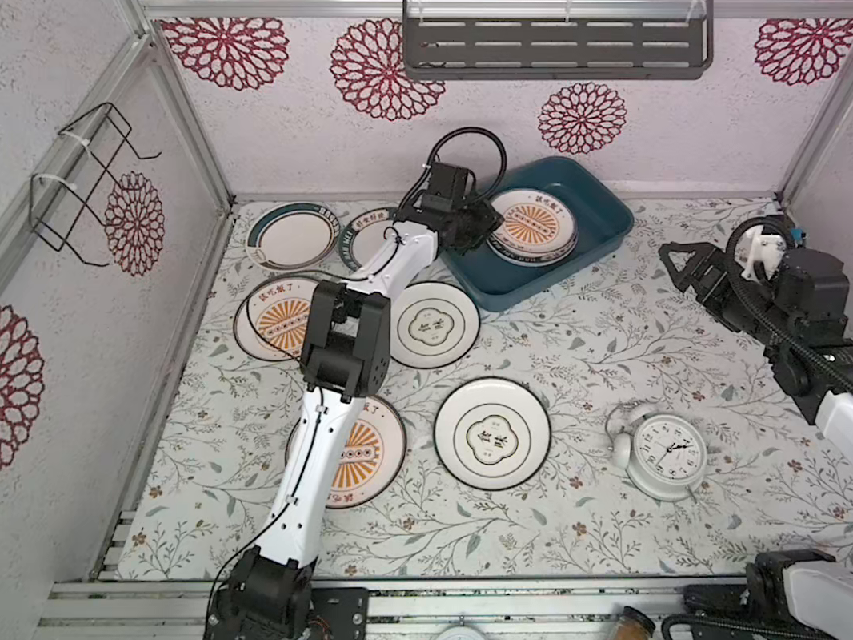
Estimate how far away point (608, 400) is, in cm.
95.6
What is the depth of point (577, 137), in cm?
119.9
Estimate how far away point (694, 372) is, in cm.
98.8
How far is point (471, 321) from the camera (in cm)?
104.1
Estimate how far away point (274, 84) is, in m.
1.082
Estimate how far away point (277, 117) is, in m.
1.139
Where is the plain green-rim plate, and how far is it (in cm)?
(288, 234), 117.8 cm
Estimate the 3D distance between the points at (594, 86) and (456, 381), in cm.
59.3
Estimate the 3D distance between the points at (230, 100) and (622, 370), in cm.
85.7
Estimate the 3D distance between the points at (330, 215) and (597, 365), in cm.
60.0
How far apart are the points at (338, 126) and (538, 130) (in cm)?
39.2
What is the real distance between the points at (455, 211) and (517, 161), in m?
0.333
